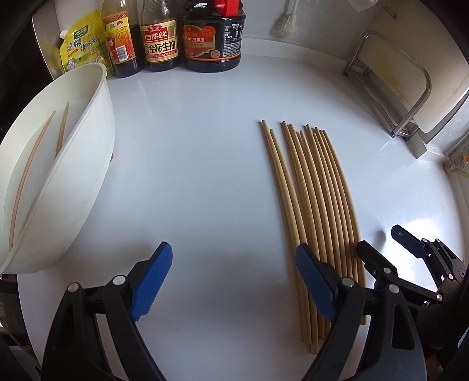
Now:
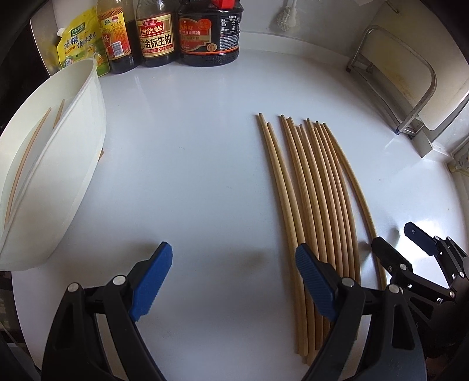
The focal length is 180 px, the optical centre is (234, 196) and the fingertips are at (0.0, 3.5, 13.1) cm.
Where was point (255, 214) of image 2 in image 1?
[257, 215]
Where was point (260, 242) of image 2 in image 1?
[261, 242]
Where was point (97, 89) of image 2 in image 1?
[107, 95]
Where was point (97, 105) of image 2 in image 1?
[108, 110]
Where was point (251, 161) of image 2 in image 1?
[254, 165]
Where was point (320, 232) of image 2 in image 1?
[320, 232]
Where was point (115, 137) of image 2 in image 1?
[121, 140]
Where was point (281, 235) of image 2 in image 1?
[284, 234]
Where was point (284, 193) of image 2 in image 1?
[287, 195]
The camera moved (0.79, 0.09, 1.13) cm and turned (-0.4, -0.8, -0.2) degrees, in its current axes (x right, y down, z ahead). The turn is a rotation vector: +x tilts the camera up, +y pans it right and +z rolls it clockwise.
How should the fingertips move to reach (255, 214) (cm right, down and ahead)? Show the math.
In image 1: (257, 215)
Lens distortion: small
With the camera's turn undone = (257, 215) rotated by (0.4, 0.8, 0.2) degrees = (259, 214)
Parallax in x = 259 - 255 = 4 px, too small to triangulate
Depth: about 14.1 cm
Right of the camera = (x - centre x) * depth / focal length = (255 - 234) * 14.1 / 180 = 1.6 cm
Down from the camera = (y - centre y) * depth / focal length = (214 - 196) * 14.1 / 180 = 1.4 cm
Offset = (right, down, depth) - fingertips = (1.6, 1.4, 14.1) - (0.0, 3.5, 13.1) = (1.6, -2.1, 1.0) cm
If I closed now, would that point be between the fingertips? no
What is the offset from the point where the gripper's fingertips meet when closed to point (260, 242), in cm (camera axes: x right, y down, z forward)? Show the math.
In image 1: (261, 242)
Lens distortion: small
With the camera's turn undone = (261, 242) rotated by (0.4, 0.8, 0.2) degrees = (263, 241)
Parallax in x = 263 - 260 = 3 px, too small to triangulate
Depth: about 13.3 cm
Right of the camera = (x - centre x) * depth / focal length = (260 - 234) * 13.3 / 180 = 1.9 cm
Down from the camera = (y - centre y) * depth / focal length = (242 - 196) * 13.3 / 180 = 3.4 cm
Offset = (right, down, depth) - fingertips = (1.9, 3.4, 13.3) - (0.0, 3.5, 13.1) = (1.9, -0.1, 0.2) cm
If I closed now, would that point be between the fingertips? maybe
